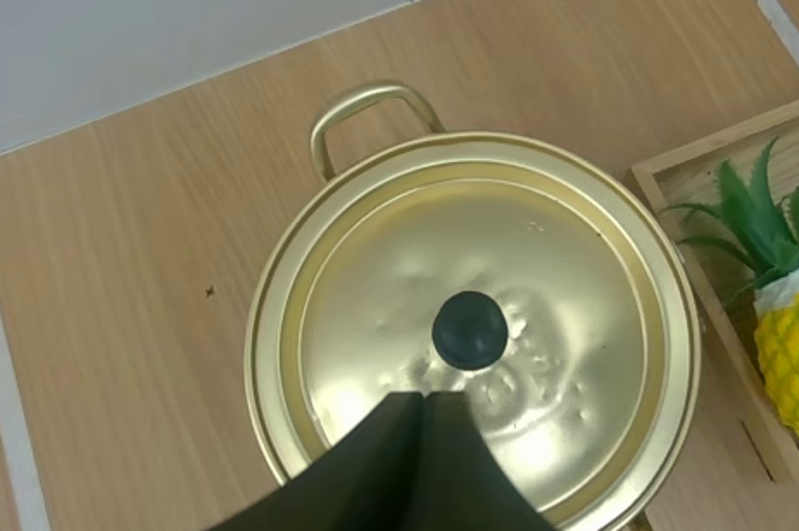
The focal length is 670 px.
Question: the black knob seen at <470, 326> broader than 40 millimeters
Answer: No.

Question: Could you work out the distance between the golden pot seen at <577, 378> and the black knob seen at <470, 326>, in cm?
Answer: 5 centimeters.

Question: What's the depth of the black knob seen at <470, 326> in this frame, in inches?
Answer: 9 inches.

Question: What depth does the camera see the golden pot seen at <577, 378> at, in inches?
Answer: 10 inches.

